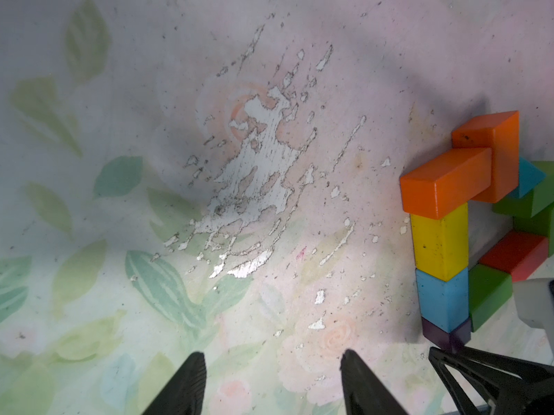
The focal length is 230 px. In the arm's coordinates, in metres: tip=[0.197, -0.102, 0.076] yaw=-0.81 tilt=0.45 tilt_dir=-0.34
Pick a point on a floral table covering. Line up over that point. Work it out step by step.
Floral table covering: pixel (55, 251)
Where the gripper would land: (237, 274)
Gap right in the picture ≈ -0.088 m
Gap up in the picture ≈ 0.030 m
Picture right, in the arm's axes = (cos(yaw), sin(yaw)) = (cos(-0.81), sin(-0.81)) = (0.689, -0.724)
Picture up, in the arm's axes = (-sin(yaw), cos(yaw)) = (0.724, 0.689)
Move = gap right × picture right + gap up × picture up = -0.088 × (0.689, -0.724) + 0.030 × (0.724, 0.689) = (-0.039, 0.084) m
Goal = tip + move = (0.197, -0.102) + (-0.039, 0.084) = (0.158, -0.018) m
Distance to move = √((-0.039)² + 0.084²) = 0.093 m
Already lined up (within 0.02 m)? 0.093 ≥ 0.02, so no
